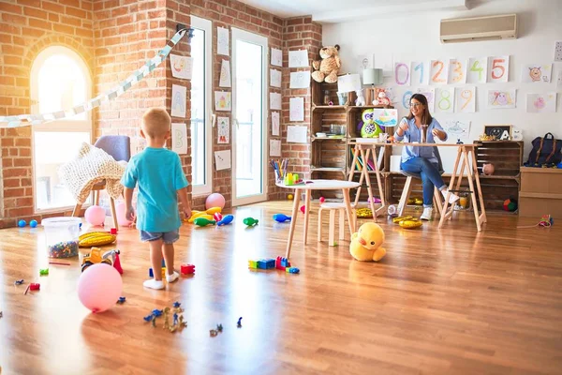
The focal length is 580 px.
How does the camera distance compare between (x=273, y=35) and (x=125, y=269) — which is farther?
(x=273, y=35)

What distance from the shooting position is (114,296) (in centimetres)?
264

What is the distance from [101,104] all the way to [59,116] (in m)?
1.38

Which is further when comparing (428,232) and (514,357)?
(428,232)

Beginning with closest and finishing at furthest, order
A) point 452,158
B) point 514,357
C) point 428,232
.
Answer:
1. point 514,357
2. point 428,232
3. point 452,158

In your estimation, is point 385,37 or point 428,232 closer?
point 428,232

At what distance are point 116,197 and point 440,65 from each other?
408 centimetres

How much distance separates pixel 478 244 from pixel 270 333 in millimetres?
2531

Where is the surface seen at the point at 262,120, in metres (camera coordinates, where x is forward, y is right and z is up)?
(7.23, -0.23, 0.84)

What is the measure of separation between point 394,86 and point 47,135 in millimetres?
3991

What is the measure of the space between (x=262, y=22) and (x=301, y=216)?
266 centimetres

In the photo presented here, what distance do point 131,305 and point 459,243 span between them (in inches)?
104

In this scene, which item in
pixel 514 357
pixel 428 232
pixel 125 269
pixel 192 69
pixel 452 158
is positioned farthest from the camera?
pixel 452 158

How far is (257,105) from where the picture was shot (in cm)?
719

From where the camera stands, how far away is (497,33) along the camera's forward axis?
248 inches

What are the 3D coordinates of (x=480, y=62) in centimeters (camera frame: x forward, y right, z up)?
(657, 227, 142)

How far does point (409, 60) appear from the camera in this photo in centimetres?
694

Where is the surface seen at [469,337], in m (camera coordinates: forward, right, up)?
(2.33, 0.76, -0.60)

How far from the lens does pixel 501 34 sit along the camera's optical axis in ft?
20.7

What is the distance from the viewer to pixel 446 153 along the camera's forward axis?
682 centimetres

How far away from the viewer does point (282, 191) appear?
24.9ft

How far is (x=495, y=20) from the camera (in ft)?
20.6

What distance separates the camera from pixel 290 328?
2426 mm
